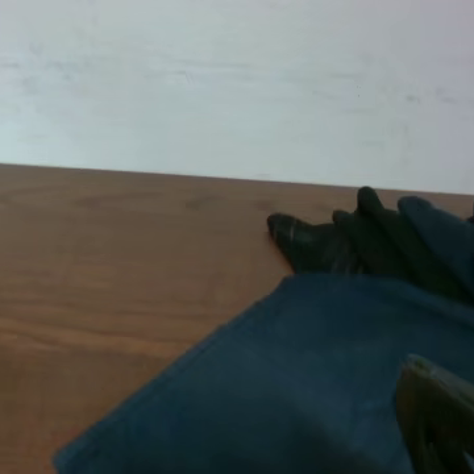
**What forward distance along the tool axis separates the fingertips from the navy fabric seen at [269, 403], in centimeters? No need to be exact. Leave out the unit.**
14

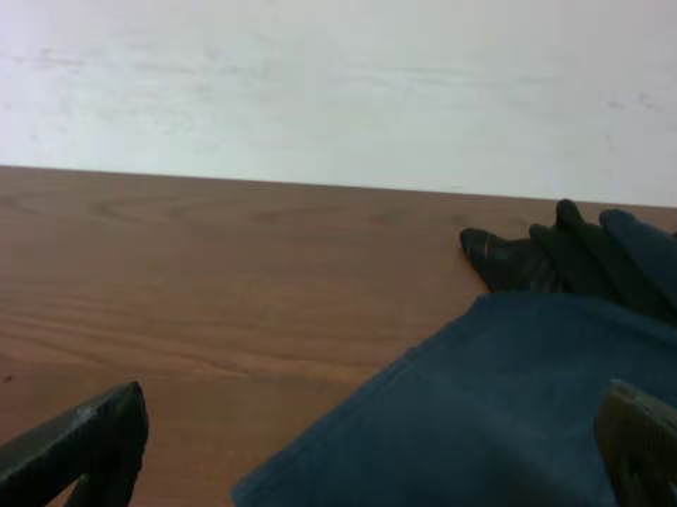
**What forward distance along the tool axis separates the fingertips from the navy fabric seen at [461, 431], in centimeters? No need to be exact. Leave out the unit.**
14

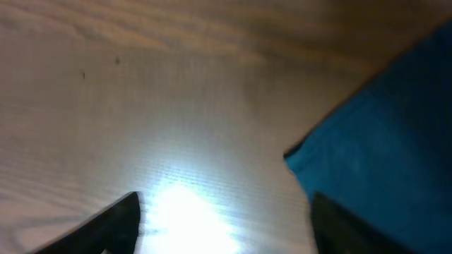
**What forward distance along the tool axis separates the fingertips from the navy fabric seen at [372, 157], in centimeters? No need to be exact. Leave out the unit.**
11

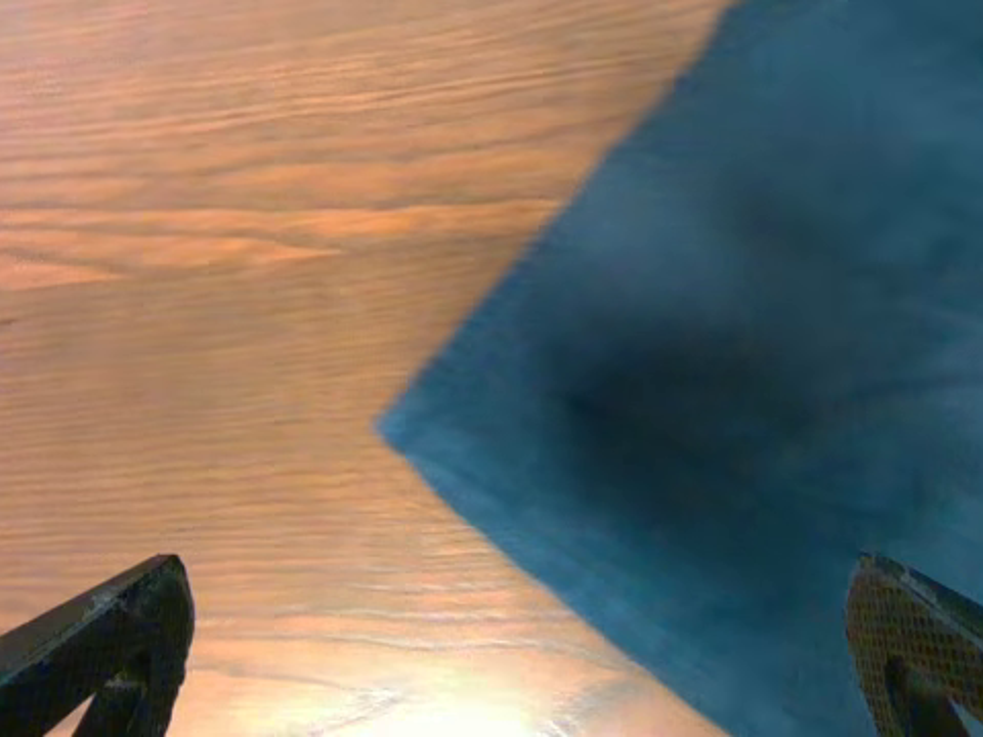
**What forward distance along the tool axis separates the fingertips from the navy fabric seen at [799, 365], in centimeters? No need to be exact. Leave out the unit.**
15

